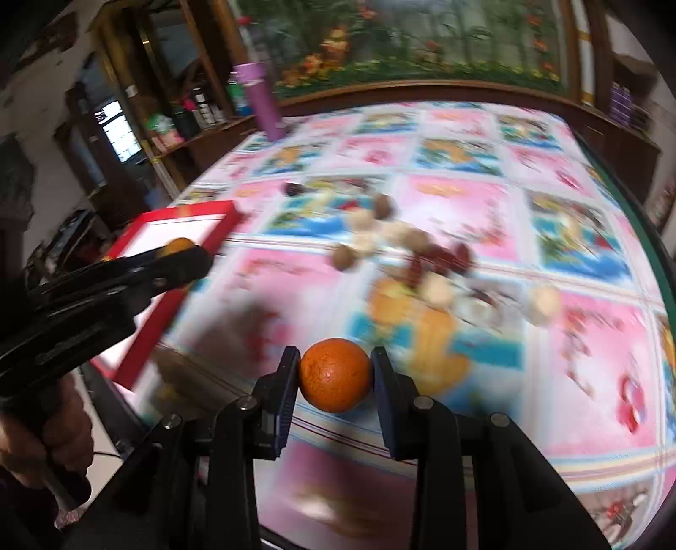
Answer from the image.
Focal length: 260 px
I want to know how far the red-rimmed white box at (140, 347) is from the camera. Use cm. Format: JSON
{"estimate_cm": 19.1}
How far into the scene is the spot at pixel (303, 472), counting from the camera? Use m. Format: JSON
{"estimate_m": 0.119}
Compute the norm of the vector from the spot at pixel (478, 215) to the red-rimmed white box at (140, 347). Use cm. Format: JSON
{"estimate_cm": 34.9}
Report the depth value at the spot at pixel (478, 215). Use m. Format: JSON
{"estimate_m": 0.219}
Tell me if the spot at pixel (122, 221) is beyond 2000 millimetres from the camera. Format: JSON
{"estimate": true}
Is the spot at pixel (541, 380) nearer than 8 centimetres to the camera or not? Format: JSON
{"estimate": false}
